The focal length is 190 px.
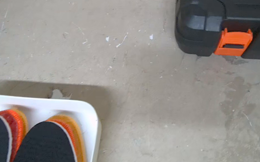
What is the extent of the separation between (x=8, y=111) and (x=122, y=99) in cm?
14.6

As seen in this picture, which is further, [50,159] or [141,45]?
[141,45]

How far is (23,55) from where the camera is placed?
1.043ft

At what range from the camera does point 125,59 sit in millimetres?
291

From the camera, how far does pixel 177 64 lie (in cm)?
27.7

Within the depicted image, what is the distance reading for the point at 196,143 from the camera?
24.0 cm

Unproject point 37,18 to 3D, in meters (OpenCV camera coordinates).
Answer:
(-0.159, -0.102, 0.339)

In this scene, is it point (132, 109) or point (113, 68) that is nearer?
point (132, 109)

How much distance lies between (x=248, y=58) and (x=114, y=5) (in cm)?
23.3

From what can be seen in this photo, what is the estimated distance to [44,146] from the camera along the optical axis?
23.8 centimetres

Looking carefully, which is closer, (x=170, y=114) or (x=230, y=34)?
(x=230, y=34)

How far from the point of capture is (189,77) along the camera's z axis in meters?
0.268

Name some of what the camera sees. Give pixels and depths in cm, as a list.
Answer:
- black insole [46, 150]: 23.7 cm

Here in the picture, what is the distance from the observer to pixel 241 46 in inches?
8.73

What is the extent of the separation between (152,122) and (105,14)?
187mm

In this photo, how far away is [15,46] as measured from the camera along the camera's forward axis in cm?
32.6

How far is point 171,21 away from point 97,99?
16.5 cm

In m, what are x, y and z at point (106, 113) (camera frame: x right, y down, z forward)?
(-0.031, 0.041, 0.270)
